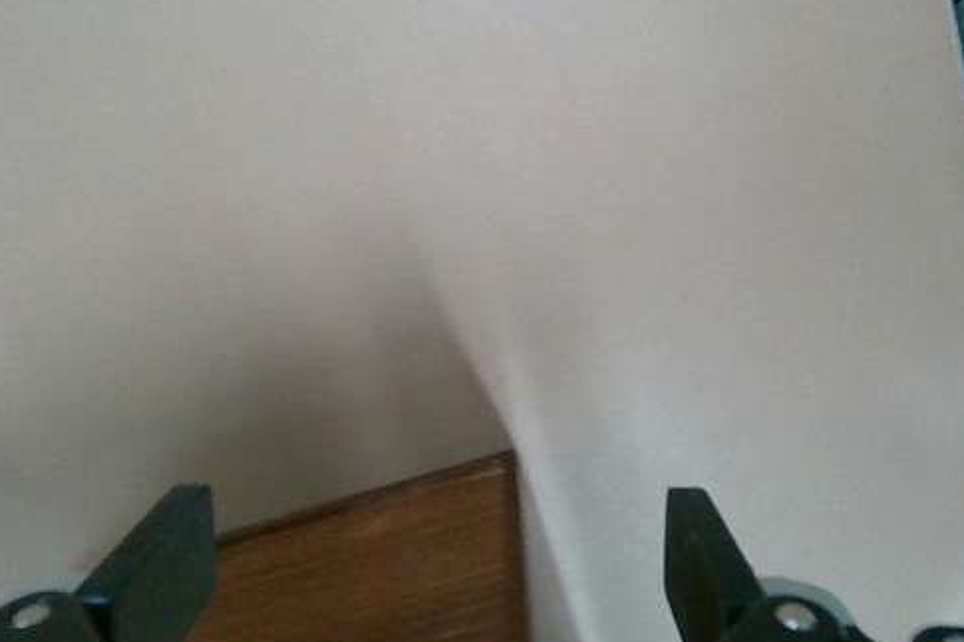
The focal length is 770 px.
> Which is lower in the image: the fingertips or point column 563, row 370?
the fingertips
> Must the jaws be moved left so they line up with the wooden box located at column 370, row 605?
yes
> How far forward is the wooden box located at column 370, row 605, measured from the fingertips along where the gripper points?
0.233 m
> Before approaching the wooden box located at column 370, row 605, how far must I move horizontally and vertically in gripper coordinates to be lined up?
left: 0.052 m and down: 0.157 m
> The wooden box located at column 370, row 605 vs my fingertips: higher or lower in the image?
lower
